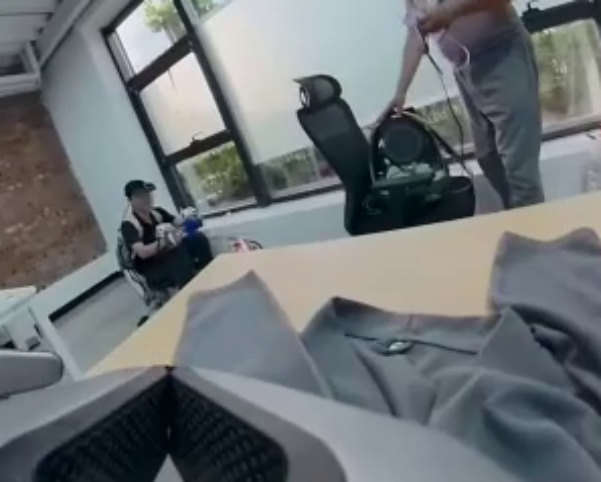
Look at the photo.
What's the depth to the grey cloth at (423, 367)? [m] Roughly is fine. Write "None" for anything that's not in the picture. 0.3 metres
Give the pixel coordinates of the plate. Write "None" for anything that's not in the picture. None
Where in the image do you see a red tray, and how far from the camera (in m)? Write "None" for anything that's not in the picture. None
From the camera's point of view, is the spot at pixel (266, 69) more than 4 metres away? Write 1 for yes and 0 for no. 0
